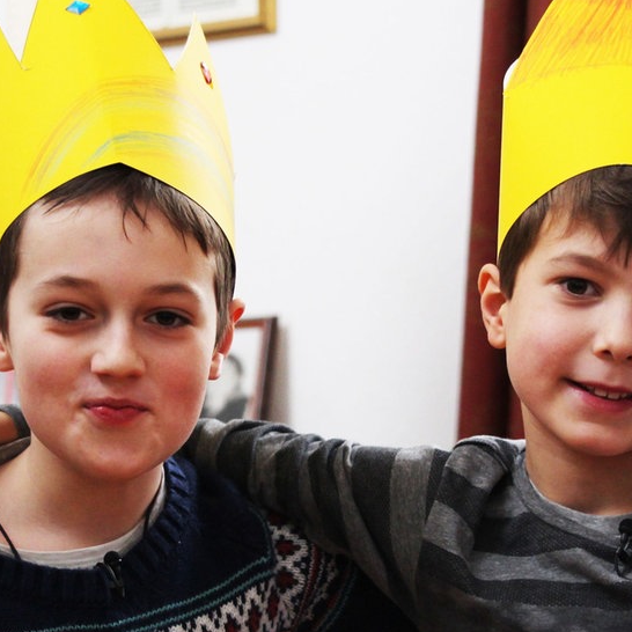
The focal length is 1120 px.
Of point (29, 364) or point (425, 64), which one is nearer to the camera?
point (29, 364)

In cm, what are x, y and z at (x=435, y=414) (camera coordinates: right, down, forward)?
(26, 21, 240)

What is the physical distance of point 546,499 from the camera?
105cm

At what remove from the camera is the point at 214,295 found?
108 cm

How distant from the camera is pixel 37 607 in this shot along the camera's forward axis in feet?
3.24

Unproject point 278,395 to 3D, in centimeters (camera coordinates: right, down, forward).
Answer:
(-8, 18, 253)

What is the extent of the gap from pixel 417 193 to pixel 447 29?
13.9 inches

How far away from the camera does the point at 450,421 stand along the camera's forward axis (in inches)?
94.0

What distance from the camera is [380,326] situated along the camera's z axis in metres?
2.45

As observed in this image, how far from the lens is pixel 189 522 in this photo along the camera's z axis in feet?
3.61

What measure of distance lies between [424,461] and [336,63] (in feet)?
5.21

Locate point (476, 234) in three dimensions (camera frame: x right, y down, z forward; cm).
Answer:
(30, -15, 212)

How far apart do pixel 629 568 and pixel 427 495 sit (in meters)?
0.20

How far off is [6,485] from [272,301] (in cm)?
150

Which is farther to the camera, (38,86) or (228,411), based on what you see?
(228,411)

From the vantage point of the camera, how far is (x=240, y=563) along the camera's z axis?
1093 mm

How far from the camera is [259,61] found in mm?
2586

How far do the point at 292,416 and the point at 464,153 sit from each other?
691 mm

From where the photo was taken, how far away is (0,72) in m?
1.08

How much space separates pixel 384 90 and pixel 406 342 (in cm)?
55

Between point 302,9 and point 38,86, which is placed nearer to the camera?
point 38,86
